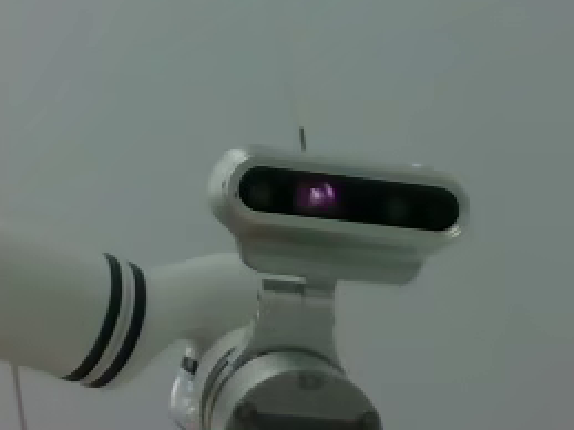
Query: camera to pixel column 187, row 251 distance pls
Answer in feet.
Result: 4.9ft
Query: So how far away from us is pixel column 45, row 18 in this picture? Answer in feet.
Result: 4.9ft
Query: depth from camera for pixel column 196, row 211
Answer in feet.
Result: 4.8ft
